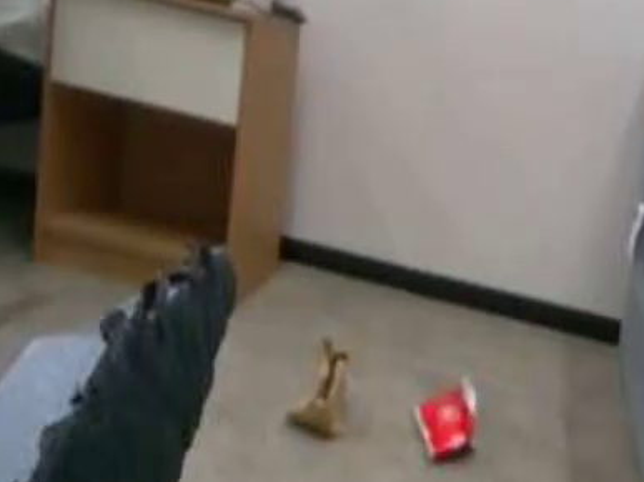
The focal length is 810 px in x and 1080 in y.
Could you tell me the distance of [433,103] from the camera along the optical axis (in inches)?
74.37

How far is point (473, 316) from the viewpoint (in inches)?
73.87

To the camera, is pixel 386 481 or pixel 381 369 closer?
pixel 386 481

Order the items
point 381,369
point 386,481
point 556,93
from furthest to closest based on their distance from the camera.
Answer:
point 556,93
point 381,369
point 386,481

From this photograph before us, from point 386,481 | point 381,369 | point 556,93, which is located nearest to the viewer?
point 386,481

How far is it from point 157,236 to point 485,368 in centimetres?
68.4

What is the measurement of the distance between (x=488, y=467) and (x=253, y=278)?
71.5 cm

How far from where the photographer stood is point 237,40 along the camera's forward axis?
157.6 centimetres

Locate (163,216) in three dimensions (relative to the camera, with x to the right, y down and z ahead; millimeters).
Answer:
(-335, -37, 1907)

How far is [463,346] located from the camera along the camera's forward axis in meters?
1.69

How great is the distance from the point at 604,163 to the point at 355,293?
0.62 meters

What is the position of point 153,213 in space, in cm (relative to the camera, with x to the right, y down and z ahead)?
(-36.1, -4.3, 193.9)

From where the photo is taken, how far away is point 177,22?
1.60m

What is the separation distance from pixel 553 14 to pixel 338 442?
0.97m

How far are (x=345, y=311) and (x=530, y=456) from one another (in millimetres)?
577

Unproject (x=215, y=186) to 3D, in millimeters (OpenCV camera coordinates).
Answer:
(-227, -90, 1926)

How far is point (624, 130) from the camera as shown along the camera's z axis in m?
1.77

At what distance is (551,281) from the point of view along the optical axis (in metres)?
1.86

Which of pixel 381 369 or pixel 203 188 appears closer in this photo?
pixel 381 369

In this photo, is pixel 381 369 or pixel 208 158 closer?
pixel 381 369

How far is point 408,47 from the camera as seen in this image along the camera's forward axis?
6.203 feet

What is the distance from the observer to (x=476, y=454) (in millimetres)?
1258

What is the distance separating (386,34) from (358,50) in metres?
0.07
